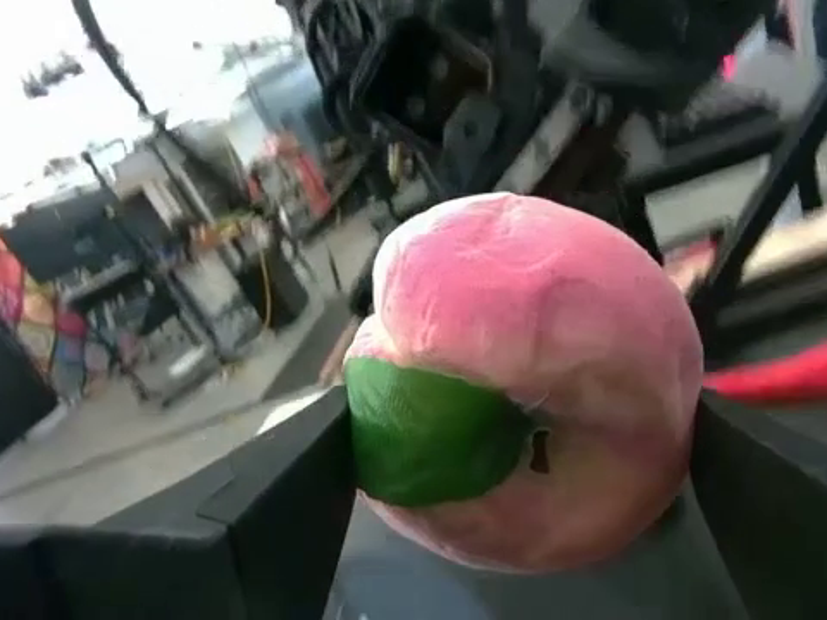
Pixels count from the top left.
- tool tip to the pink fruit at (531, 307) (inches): 1.2
